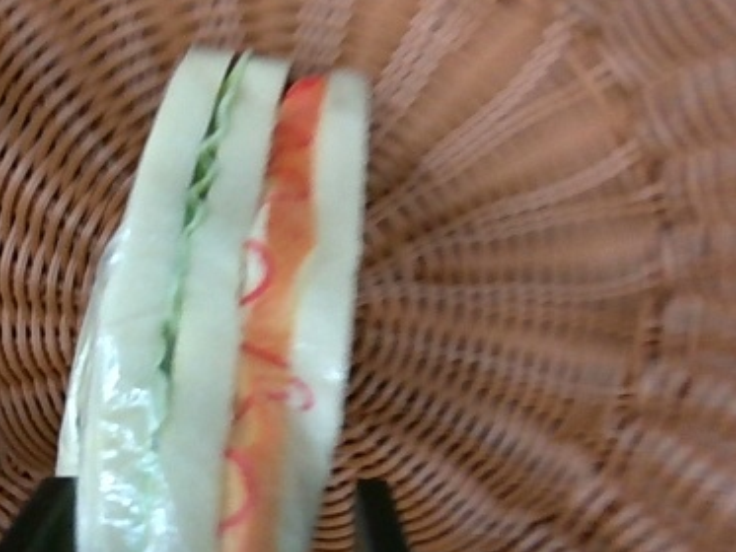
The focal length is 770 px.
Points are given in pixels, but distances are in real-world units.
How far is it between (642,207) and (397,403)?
90 millimetres

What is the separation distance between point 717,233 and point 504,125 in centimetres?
6.1

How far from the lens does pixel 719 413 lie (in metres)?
0.21

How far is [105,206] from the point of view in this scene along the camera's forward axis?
0.715ft

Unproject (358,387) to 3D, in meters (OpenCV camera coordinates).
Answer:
(-0.004, 0.034, 0.238)

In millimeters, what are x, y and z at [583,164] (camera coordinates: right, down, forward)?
(58, -30, 216)

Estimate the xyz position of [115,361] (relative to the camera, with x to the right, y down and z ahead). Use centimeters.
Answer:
(-5.1, 1.7, 15.0)

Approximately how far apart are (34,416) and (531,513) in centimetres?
15.9

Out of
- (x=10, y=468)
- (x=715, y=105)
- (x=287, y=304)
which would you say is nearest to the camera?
(x=287, y=304)

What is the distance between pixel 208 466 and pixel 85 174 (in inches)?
4.21

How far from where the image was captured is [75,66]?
0.20 meters

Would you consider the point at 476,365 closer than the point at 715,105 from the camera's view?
No

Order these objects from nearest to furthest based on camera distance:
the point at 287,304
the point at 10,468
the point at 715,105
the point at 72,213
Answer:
the point at 287,304 < the point at 715,105 < the point at 72,213 < the point at 10,468

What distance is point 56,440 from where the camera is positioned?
23.4cm

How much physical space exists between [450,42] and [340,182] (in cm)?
5.9

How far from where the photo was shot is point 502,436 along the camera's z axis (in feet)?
0.79

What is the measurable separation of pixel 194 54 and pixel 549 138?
9.8cm

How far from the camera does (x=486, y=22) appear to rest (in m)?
0.20

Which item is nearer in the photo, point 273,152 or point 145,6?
point 273,152

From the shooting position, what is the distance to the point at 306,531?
155 millimetres

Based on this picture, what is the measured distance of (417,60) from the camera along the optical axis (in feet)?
0.68

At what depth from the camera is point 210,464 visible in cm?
14.9

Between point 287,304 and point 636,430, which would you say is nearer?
point 287,304
